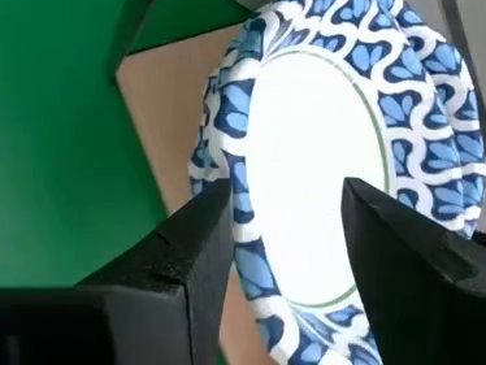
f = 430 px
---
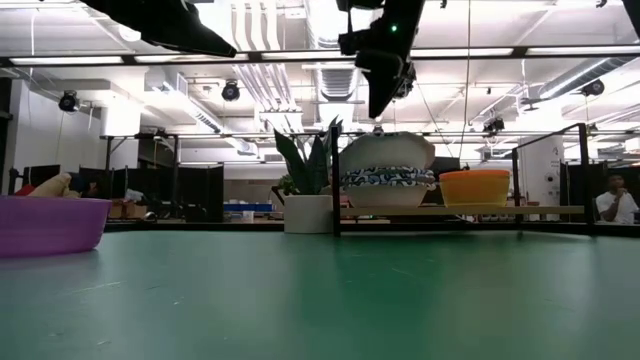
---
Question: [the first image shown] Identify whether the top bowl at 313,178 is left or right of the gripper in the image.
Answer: Right

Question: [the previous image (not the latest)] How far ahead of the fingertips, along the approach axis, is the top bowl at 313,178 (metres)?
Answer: Approximately 0.092 m

